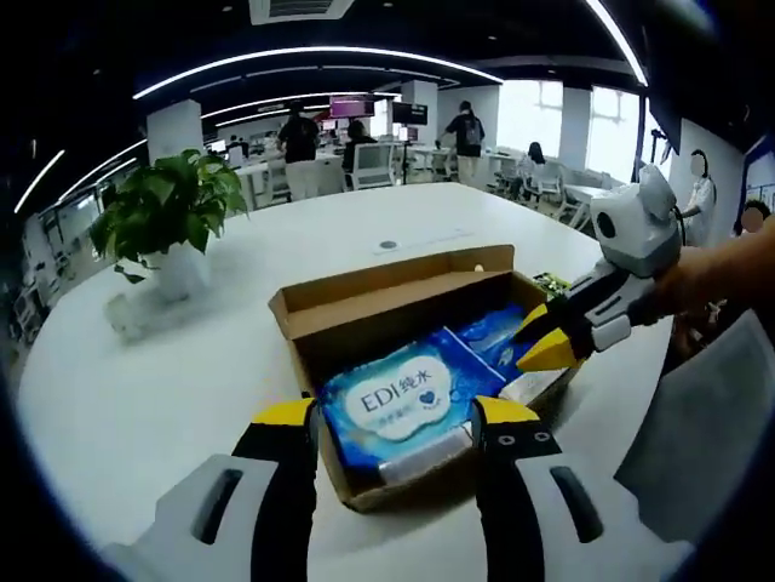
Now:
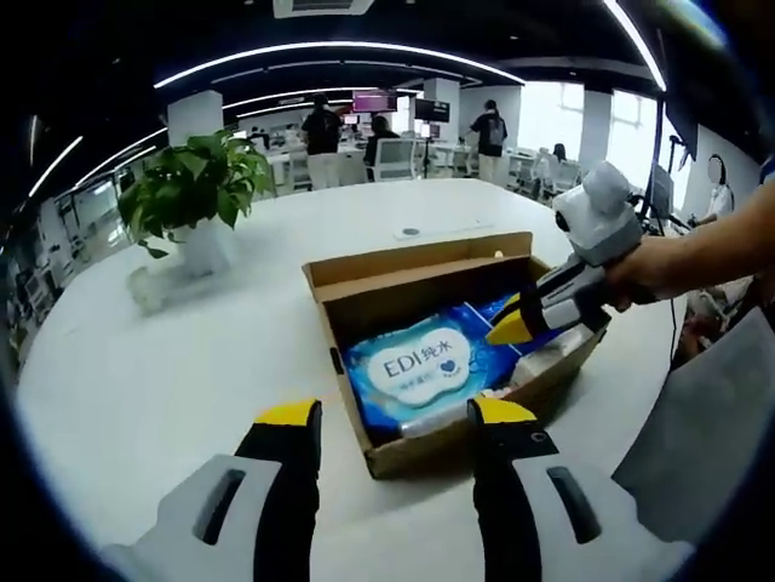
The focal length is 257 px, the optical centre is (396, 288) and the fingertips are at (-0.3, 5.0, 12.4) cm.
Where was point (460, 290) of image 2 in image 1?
[439, 312]
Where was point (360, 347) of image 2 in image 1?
[335, 381]
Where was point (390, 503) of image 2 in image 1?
[374, 537]
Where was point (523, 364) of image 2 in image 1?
[506, 395]
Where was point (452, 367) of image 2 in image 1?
[431, 399]
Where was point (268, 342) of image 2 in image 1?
[246, 372]
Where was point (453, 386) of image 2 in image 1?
[434, 418]
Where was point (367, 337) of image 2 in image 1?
[342, 370]
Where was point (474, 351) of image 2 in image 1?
[454, 379]
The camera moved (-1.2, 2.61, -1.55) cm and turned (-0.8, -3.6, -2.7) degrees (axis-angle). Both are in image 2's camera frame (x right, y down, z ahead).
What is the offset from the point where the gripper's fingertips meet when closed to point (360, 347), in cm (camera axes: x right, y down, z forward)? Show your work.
In image 1: (335, 381)
Lens distortion: too large to triangulate
Estimated depth ≈ 26.4 cm
Right of the camera ≈ -3.9 cm
Down from the camera ≈ 6.2 cm
Offset = (right, down, depth) − fingertips = (-3.9, 6.2, 26.4) − (-0.3, 5.0, 12.4) = (-3.6, 1.2, 14.0) cm
If I closed now, would that point be between the fingertips? no
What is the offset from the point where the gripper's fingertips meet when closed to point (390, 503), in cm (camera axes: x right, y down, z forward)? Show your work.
In image 1: (374, 537)
Lens distortion: too large to triangulate
Estimated depth ≈ 16.1 cm
Right of the camera ≈ -0.5 cm
Down from the camera ≈ 18.3 cm
Offset = (right, down, depth) − fingertips = (-0.5, 18.3, 16.1) − (-0.3, 5.0, 12.4) = (-0.2, 13.3, 3.7) cm
If I closed now, would that point be between the fingertips? no
